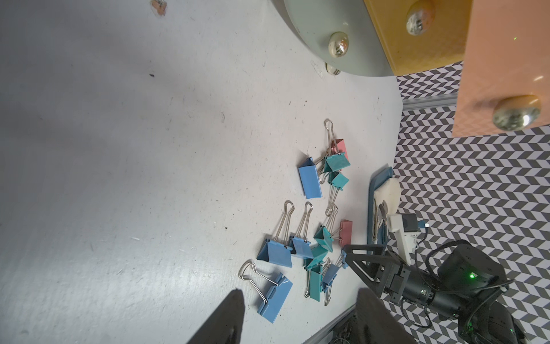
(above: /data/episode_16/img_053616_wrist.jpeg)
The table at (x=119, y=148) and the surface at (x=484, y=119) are 26.6 centimetres apart.
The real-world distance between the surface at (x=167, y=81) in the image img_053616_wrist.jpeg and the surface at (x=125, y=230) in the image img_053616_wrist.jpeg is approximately 10.6 centimetres.
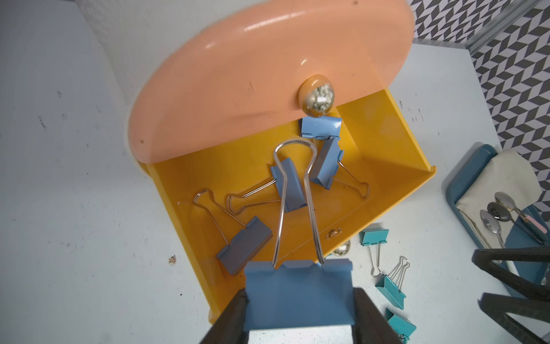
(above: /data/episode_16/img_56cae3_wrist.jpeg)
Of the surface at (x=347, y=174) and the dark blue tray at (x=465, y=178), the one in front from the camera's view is the surface at (x=347, y=174).
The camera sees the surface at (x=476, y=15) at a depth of 49.3 centimetres.
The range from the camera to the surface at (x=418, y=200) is 39.7 centimetres.
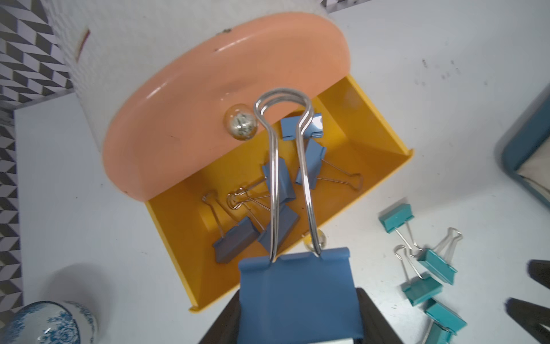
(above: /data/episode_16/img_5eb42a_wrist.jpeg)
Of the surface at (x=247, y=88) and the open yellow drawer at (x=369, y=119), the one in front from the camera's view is the surface at (x=247, y=88).
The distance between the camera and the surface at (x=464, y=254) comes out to 31.4 centimetres.
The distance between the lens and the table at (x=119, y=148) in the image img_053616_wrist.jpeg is 12.8 centimetres.
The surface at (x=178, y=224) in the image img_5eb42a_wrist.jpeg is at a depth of 20.8 centimetres.
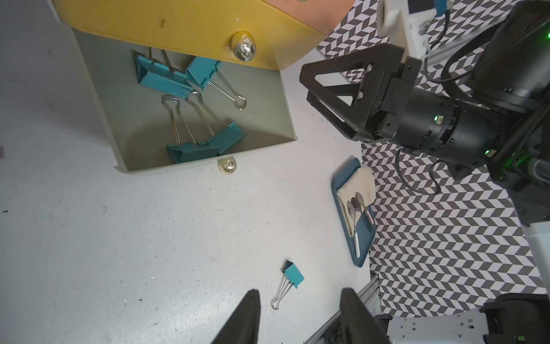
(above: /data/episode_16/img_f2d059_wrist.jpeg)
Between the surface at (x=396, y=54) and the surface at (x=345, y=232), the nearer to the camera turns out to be the surface at (x=396, y=54).
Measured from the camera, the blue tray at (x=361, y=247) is 67.6 centimetres away.
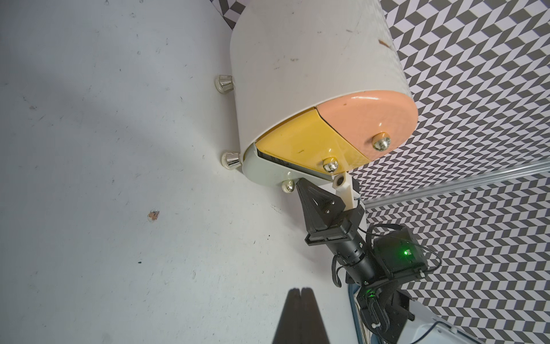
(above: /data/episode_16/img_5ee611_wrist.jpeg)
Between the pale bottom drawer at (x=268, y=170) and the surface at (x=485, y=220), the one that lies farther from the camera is the surface at (x=485, y=220).
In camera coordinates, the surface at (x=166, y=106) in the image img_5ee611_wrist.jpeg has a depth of 24.7 centimetres.
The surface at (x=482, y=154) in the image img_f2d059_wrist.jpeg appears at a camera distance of 19.4 centimetres.
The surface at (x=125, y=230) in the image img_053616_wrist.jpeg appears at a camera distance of 13.5 centimetres.
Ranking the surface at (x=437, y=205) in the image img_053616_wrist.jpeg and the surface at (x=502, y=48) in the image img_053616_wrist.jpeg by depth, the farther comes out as the surface at (x=437, y=205) in the image img_053616_wrist.jpeg.
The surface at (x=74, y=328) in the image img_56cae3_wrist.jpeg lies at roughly 22.1 centimetres from the camera.
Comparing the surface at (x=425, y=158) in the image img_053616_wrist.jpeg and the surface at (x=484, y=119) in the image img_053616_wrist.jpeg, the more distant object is the surface at (x=425, y=158) in the image img_053616_wrist.jpeg.
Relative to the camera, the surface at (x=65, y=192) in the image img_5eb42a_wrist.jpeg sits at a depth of 35.5 centimetres.
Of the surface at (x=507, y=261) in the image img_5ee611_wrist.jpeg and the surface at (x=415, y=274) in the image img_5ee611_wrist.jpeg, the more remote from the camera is the surface at (x=507, y=261) in the image img_5ee611_wrist.jpeg.
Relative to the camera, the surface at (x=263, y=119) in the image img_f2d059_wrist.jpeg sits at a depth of 30.6 centimetres.
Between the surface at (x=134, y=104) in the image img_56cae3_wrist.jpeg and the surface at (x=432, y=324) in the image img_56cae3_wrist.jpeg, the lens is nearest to the surface at (x=134, y=104) in the image img_56cae3_wrist.jpeg.
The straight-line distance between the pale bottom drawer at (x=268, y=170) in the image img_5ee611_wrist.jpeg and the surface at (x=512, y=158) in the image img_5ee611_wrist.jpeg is 89.9 centimetres.
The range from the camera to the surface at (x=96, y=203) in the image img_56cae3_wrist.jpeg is 24.8 centimetres.
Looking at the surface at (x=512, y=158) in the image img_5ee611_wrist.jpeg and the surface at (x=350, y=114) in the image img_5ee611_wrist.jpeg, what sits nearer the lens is the surface at (x=350, y=114) in the image img_5ee611_wrist.jpeg.
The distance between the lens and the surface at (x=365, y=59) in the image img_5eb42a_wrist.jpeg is 37.9 centimetres.
